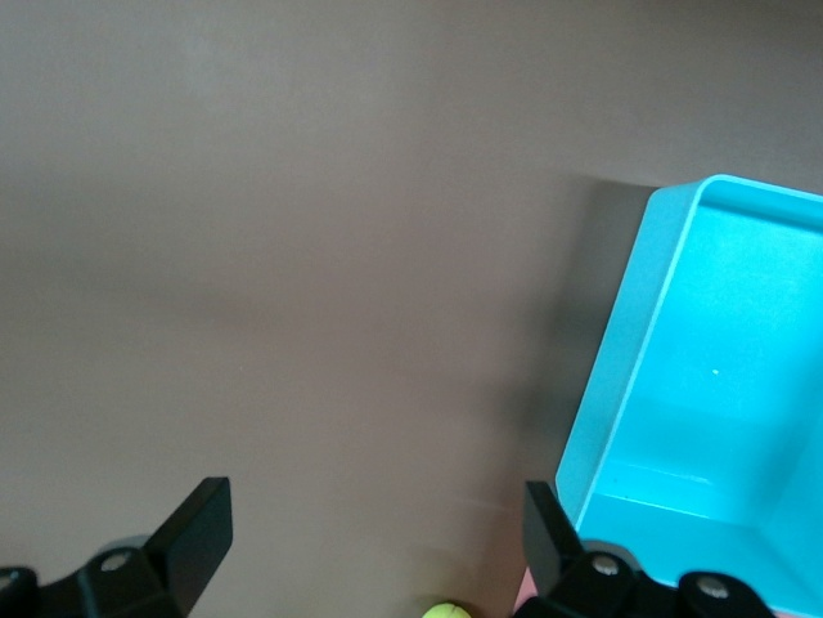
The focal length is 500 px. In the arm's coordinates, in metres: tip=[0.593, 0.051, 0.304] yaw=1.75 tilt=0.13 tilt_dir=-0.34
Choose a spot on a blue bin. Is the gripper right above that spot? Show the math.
Blue bin: pixel (695, 386)
Where the gripper would land: (421, 299)
Offset right in the image ≈ 0.260 m
Offset up in the image ≈ -0.085 m
Image right, in the arm's axes = (cos(yaw), sin(yaw)) = (cos(1.75), sin(1.75)) = (-0.178, 0.984)
Image up, in the arm's axes = (-sin(yaw), cos(yaw)) = (-0.984, -0.178)
Move = offset right × image right + offset up × image up = 0.260 × (-0.178, 0.984) + (-0.085) × (-0.984, -0.178) = (0.037, 0.271) m
Goal = tip + move = (0.593, 0.051) + (0.037, 0.271) = (0.630, 0.322) m
Length of the move = √(0.037² + 0.271²) = 0.274 m
Lined up (within 0.02 m)? 0.274 ≥ 0.02, so no
